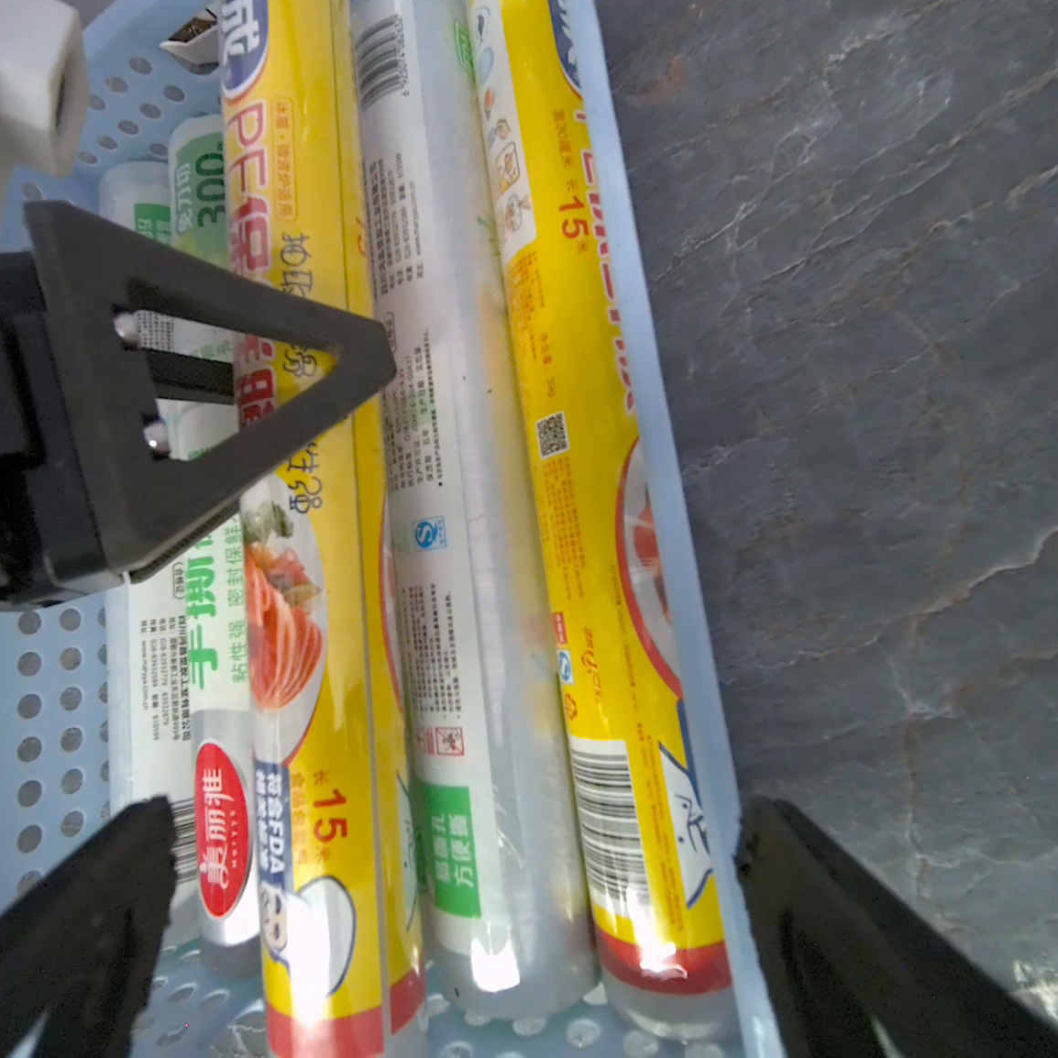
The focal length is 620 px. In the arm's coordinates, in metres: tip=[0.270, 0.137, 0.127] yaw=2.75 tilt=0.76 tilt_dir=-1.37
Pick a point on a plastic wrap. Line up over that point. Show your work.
Plastic wrap: at (504, 887)
Going straight down, the gripper lands at: (589, 741)
Offset right in the picture ≈ -0.022 m
Offset up in the picture ≈ -0.036 m
Picture right, in the arm's axes = (cos(yaw), sin(yaw)) = (cos(2.75), sin(2.75)) = (-0.924, 0.382)
Picture up, in the arm's axes = (-sin(yaw), cos(yaw)) = (-0.382, -0.924)
Move = offset right × picture right + offset up × picture up = -0.022 × (-0.924, 0.382) + (-0.036) × (-0.382, -0.924) = (0.034, 0.025) m
Target = tip + move = (0.270, 0.137) + (0.034, 0.025) = (0.304, 0.162) m
Distance to move = √(0.034² + 0.025²) = 0.042 m
Lined up before the move (within 0.02 m)? 0.042 ≥ 0.02, so no
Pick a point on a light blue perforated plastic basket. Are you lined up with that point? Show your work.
Light blue perforated plastic basket: at (39, 700)
Going straight down, the gripper lands at: (589, 741)
Offset right in the picture ≈ -0.210 m
Offset up in the picture ≈ -0.005 m, after correcting for the viewing angle (in raw pixels, the point is above the landing spot)
Picture right, in the arm's axes = (cos(yaw), sin(yaw)) = (cos(2.75), sin(2.75)) = (-0.924, 0.382)
Picture up, in the arm's axes = (-sin(yaw), cos(yaw)) = (-0.382, -0.924)
Move = offset right × picture right + offset up × picture up = -0.210 × (-0.924, 0.382) + (-0.005) × (-0.382, -0.924) = (0.196, -0.076) m
Target = tip + move = (0.270, 0.137) + (0.196, -0.076) = (0.466, 0.061) m
Distance to move = √(0.196² + (-0.076)²) = 0.210 m
Lined up (within 0.02 m)? 0.210 ≥ 0.02, so no
